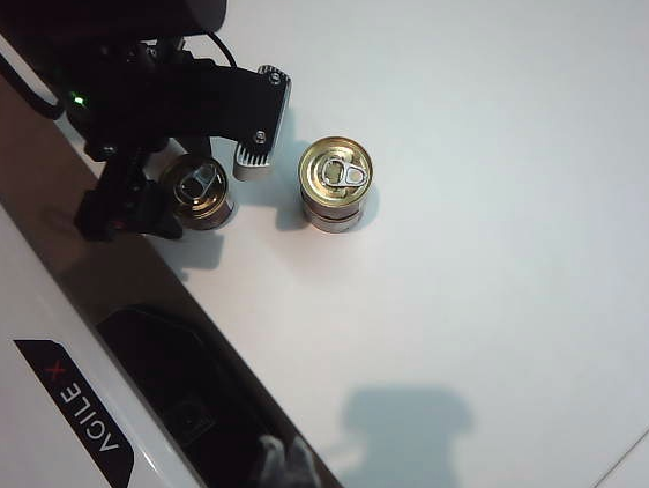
Seen from the camera, of the spot at pixel (91,109) and the spot at pixel (191,152) the further one is the spot at pixel (191,152).
From the lens, the spot at pixel (527,184) is about forty-five centimetres away.
Along the camera's viewing axis, the spot at pixel (580,174) is forty-six centimetres out.
The camera depth at the spot at pixel (558,327) is forty-two centimetres.
The spot at pixel (5,207) sits forty-five centimetres from the camera.
Seen from the camera, the spot at pixel (254,339) lies at a depth of forty-two centimetres.
